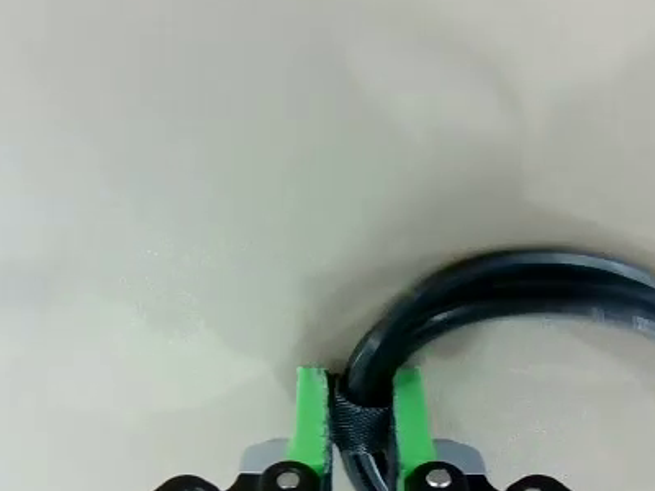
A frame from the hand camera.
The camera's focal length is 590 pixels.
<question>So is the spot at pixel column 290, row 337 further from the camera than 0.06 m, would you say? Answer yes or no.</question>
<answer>yes</answer>
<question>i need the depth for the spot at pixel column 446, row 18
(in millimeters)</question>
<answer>It's about 130 mm away.</answer>
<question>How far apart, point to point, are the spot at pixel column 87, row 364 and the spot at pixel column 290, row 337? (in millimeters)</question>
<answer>Somewhere around 63 mm.</answer>
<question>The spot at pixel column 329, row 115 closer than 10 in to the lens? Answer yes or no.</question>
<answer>yes</answer>
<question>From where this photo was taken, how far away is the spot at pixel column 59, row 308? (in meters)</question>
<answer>Depth: 0.159 m.</answer>
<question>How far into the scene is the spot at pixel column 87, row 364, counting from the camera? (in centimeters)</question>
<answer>Roughly 16.3 cm.</answer>
